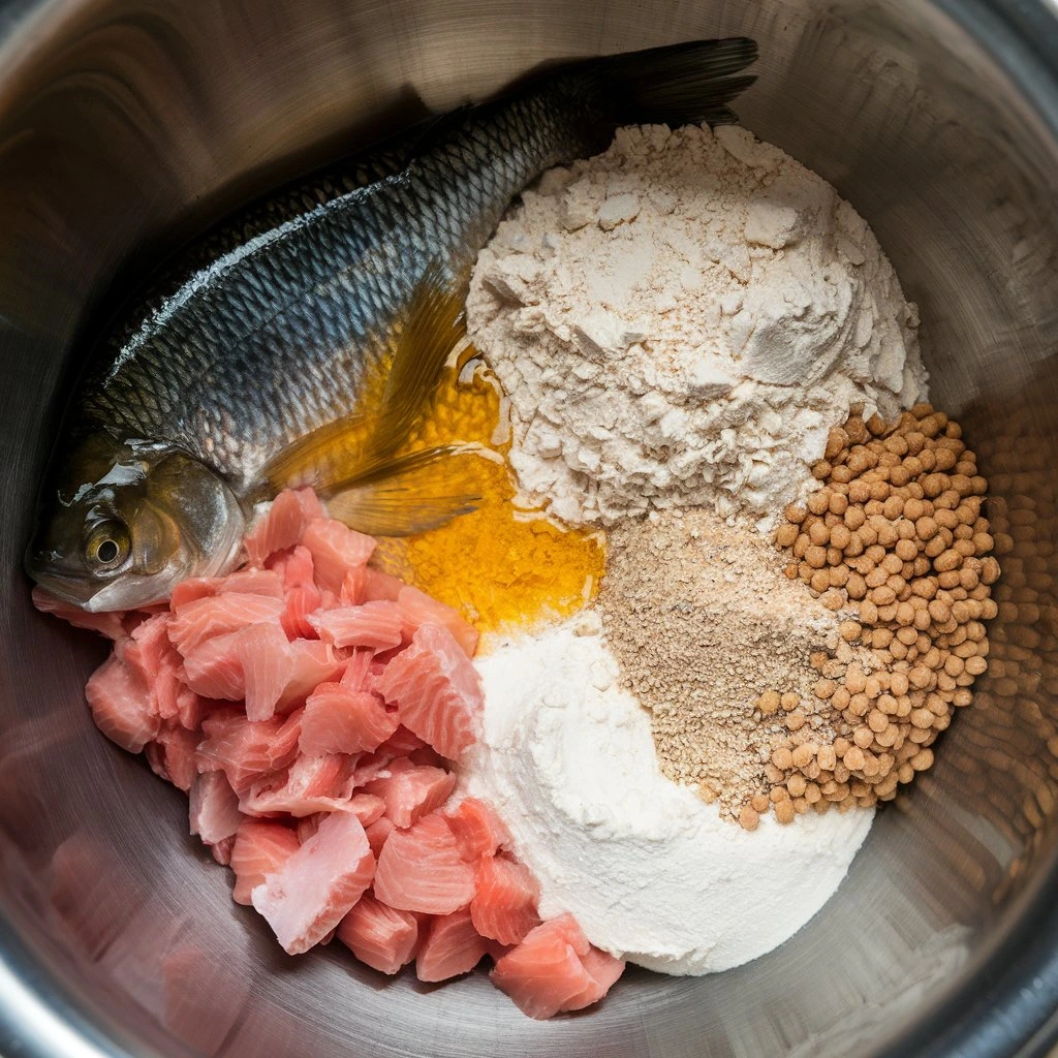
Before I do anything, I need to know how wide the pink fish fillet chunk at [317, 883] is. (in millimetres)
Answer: 22 millimetres
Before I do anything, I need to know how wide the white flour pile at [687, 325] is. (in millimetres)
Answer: 120 millimetres
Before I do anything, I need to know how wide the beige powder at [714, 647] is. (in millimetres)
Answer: 61 millimetres
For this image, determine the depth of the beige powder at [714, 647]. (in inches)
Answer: 16.2 inches
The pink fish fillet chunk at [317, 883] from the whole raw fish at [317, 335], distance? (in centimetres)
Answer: 15.5 centimetres
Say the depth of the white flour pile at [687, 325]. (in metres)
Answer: 0.409 metres
